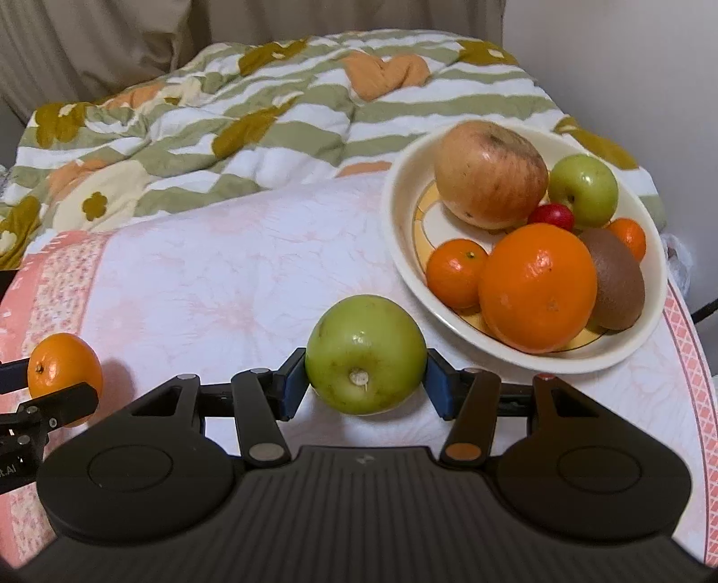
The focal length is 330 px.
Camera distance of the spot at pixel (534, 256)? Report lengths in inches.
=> 5.0
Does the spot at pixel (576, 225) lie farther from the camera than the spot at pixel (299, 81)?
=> No
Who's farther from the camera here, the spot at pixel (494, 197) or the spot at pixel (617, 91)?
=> spot at pixel (617, 91)
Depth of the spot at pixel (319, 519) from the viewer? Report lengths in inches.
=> 1.6
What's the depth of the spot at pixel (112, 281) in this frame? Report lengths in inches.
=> 8.8
